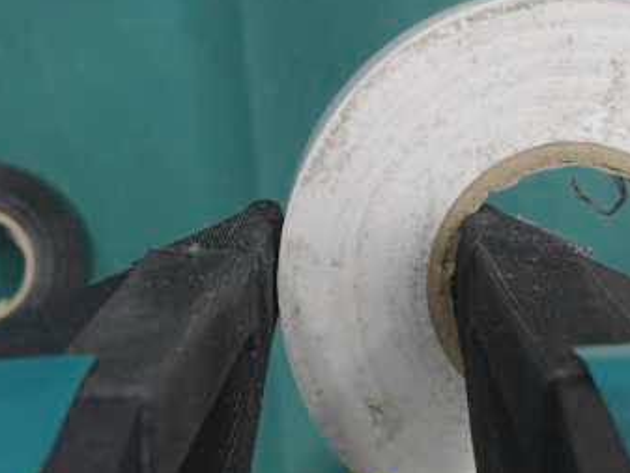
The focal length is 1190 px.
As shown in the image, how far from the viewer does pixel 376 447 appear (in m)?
0.158

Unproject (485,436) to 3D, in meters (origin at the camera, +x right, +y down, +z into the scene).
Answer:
(0.018, 0.021, 0.127)

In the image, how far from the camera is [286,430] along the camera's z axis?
410 mm

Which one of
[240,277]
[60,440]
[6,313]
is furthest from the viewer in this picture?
[6,313]

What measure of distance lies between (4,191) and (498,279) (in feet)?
0.974

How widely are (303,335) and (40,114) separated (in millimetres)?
279

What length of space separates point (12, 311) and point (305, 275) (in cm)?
25.9

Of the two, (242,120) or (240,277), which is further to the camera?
(242,120)

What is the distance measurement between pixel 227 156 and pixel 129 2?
0.207 feet

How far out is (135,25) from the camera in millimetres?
412

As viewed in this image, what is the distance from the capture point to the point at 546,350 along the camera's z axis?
101 mm

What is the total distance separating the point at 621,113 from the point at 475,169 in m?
0.019

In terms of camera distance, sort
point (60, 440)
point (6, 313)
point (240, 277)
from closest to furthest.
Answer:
point (60, 440), point (240, 277), point (6, 313)

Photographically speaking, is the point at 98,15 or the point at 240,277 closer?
the point at 240,277

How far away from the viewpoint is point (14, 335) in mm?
108

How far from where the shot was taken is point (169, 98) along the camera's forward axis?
1.350 ft

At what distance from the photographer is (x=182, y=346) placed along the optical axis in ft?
0.352

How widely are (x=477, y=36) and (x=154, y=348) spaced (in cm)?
6.1

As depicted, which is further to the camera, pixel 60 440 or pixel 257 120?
pixel 257 120

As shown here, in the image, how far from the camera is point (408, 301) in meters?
0.153

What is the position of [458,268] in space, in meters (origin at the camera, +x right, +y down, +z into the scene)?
(0.018, 0.004, 0.149)

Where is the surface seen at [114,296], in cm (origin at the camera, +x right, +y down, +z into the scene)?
(-2.0, 0.6, 11.9)

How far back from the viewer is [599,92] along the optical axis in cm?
14.4
